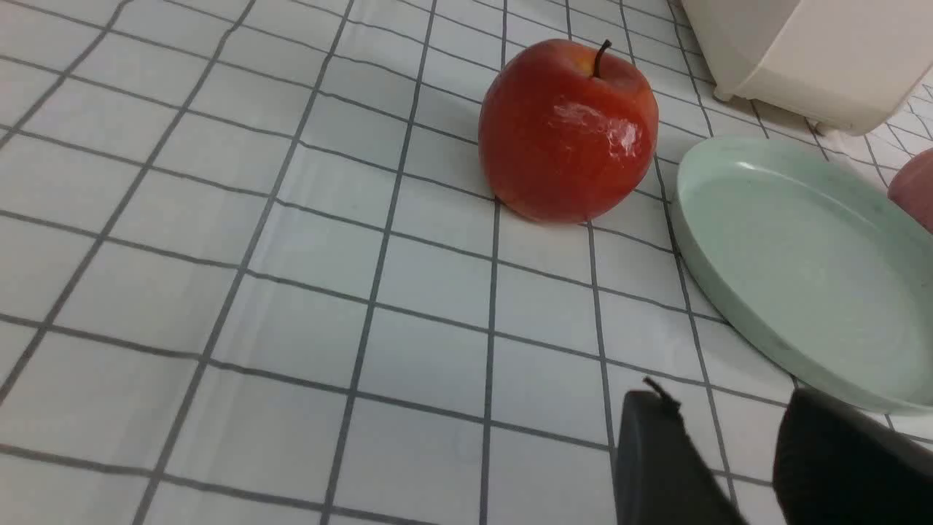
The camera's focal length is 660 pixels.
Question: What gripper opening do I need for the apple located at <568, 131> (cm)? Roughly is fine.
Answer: 8 cm.

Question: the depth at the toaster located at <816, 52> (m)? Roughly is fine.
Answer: 0.40 m.

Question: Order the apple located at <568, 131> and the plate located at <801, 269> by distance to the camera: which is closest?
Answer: The apple.

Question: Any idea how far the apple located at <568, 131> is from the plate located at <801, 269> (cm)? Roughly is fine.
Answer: 17 cm.

